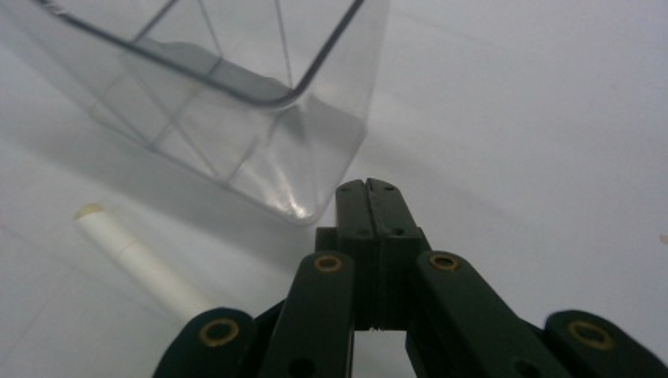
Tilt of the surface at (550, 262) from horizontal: 0°
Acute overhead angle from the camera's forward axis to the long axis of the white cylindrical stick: 53°
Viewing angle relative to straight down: 22°
